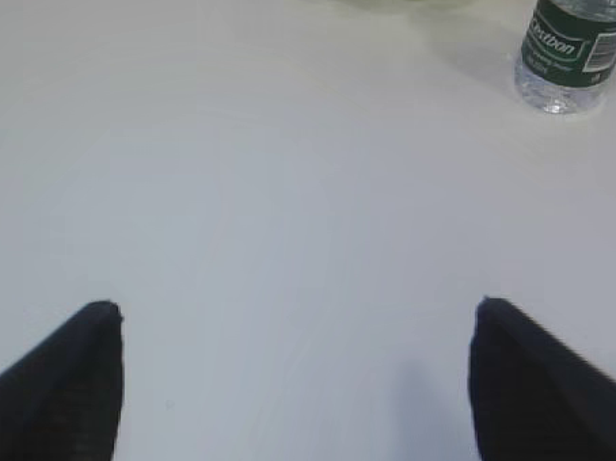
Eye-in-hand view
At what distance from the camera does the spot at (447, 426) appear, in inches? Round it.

13 in.

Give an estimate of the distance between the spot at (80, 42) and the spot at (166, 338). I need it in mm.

249 mm.

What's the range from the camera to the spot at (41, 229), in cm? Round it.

39 cm.

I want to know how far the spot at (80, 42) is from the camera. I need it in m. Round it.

0.48 m.

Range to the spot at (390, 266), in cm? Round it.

38 cm.

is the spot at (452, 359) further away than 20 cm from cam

Yep.

